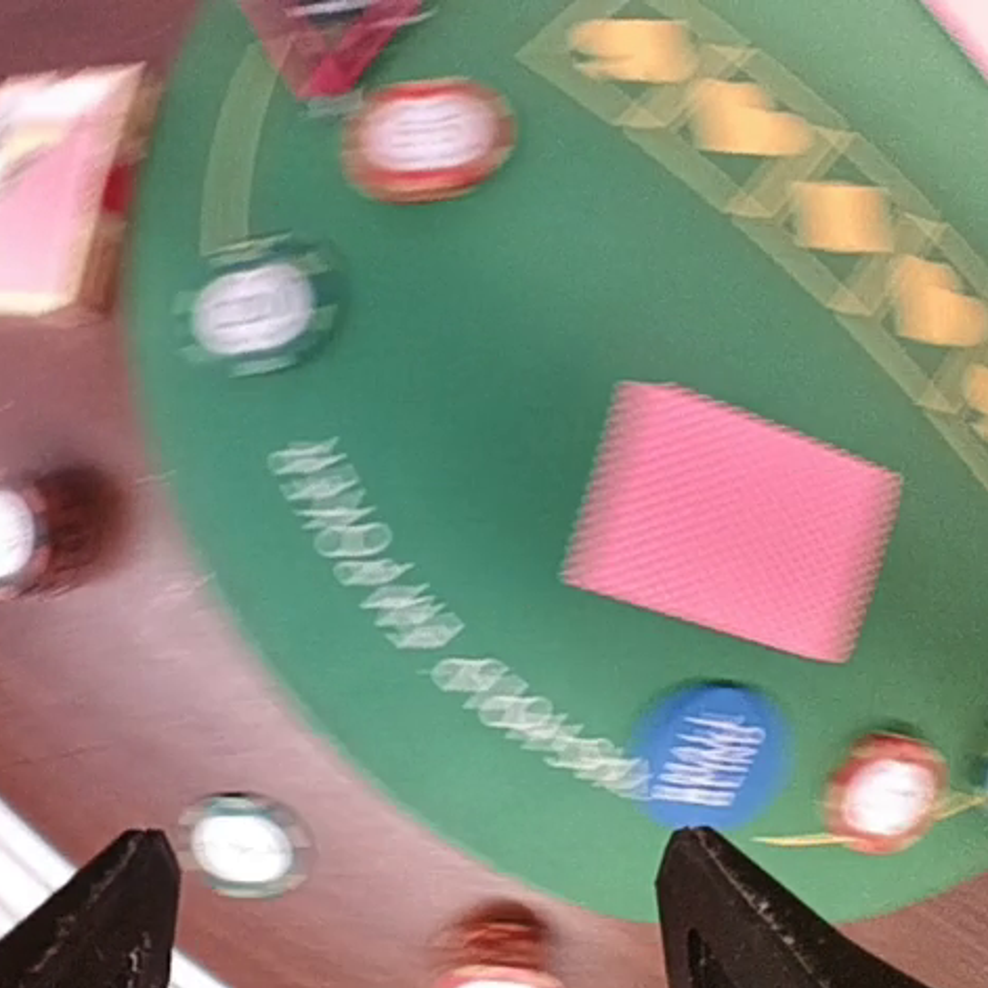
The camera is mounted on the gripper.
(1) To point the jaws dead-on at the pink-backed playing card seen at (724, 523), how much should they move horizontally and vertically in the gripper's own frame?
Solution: You point straight at the pink-backed playing card seen at (724, 523) after moving 0.092 m right and 0.001 m up.
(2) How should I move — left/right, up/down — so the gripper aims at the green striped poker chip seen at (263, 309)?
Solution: Relative to where the gripper currently aims, the green striped poker chip seen at (263, 309) lies 0.045 m left and 0.057 m up.
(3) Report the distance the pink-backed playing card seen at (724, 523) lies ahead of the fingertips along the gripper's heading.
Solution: Projected onto the approach axis, the distance from the fingertips to the pink-backed playing card seen at (724, 523) comes to 0.115 m.
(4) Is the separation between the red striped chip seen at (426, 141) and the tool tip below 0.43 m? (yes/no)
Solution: yes
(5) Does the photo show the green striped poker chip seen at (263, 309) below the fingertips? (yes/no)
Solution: No.
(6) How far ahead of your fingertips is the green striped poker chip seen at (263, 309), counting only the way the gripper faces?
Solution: To be level with the green striped poker chip seen at (263, 309), the gripper must still advance 0.147 m.
